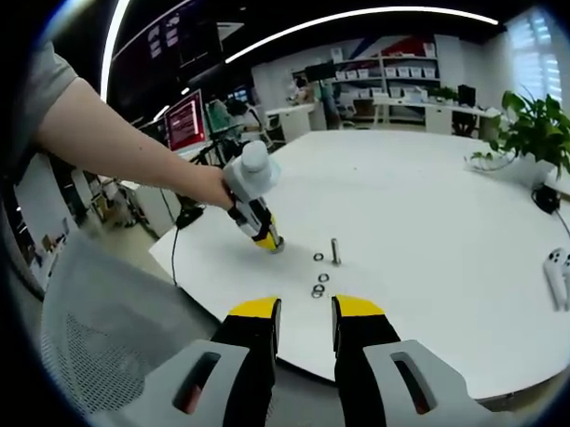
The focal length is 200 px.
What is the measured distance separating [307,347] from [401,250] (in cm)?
23.1

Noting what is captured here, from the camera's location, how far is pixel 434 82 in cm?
269.8

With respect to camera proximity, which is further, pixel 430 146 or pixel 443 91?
pixel 443 91

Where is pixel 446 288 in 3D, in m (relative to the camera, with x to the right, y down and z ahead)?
(0.248, 0.120, 0.214)

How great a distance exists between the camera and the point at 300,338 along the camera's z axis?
0.24 m

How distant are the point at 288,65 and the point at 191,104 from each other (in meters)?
5.30

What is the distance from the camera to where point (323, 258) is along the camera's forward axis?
35.0 cm

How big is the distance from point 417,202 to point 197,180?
18.41 inches

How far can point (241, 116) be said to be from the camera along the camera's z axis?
2362mm

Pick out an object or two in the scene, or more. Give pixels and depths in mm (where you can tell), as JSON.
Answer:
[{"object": "potted plant", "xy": [535, 127]}, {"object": "stud", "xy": [335, 251], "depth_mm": 313}, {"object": "washers", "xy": [318, 288], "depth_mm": 300}]

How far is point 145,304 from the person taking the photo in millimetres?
334

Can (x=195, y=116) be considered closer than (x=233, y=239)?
No

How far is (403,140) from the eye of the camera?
0.77 m

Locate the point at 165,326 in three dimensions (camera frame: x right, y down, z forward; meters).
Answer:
(-0.237, 0.220, 0.285)

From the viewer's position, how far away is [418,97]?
203.6cm

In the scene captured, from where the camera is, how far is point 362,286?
27.8cm

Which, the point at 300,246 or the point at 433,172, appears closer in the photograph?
the point at 300,246

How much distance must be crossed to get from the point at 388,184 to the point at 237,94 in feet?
18.92
